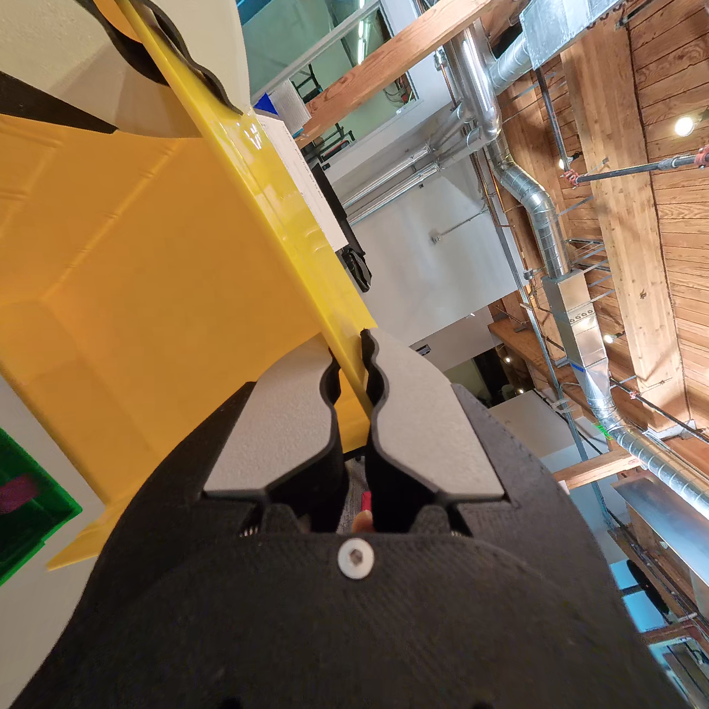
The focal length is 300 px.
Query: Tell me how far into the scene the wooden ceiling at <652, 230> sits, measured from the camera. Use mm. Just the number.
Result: 2647
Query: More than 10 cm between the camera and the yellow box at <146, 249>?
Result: Yes
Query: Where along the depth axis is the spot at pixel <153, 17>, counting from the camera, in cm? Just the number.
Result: 9.8
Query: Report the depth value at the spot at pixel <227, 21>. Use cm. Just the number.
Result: 9.9
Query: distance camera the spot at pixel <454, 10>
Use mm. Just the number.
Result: 2049
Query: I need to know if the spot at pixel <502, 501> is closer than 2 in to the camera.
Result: No
